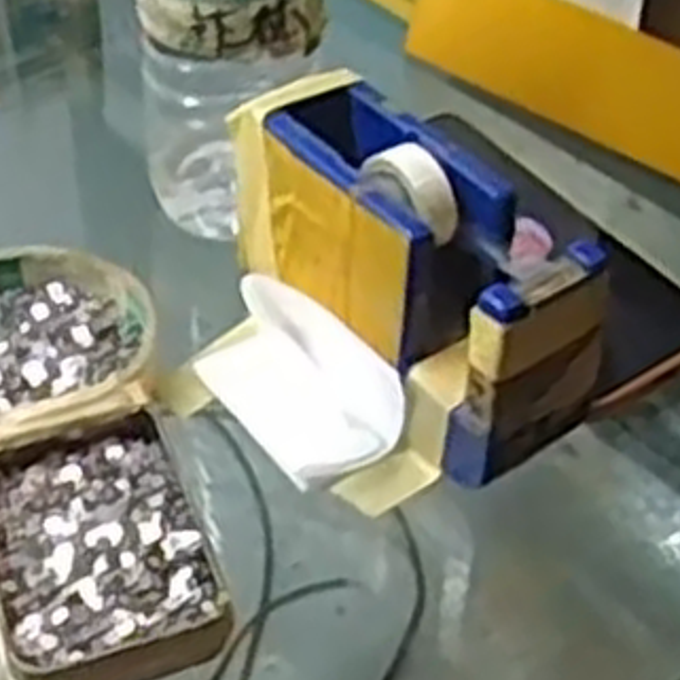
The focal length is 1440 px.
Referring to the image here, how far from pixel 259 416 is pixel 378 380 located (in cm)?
4.1

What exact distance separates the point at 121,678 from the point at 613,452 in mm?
363

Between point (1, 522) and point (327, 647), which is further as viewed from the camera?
point (327, 647)

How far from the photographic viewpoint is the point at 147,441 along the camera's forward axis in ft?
1.52

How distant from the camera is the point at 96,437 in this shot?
46.5 centimetres

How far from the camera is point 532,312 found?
411 mm

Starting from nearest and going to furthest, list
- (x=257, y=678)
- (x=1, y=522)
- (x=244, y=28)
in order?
(x=1, y=522) < (x=244, y=28) < (x=257, y=678)

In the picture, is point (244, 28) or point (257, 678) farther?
point (257, 678)

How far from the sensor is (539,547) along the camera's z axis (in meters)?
0.67

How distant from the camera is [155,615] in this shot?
41.2 centimetres

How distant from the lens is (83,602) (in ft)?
1.36

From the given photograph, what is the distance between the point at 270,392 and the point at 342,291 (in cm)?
4.6

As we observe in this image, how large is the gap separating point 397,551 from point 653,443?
146mm

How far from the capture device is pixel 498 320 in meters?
0.41

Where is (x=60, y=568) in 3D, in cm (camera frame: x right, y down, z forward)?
(-7.9, 6.4, 42.3)

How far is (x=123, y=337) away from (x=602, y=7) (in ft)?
0.86

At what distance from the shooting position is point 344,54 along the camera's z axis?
2.358 feet

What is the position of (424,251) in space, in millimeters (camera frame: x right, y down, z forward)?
(26, -27, 436)

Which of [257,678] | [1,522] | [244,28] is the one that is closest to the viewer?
[1,522]

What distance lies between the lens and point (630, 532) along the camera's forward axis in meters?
0.67

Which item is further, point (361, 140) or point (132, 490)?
point (361, 140)

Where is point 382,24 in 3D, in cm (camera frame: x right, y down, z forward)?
(2.1, -15.6, 70.5)

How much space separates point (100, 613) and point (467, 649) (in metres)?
0.25
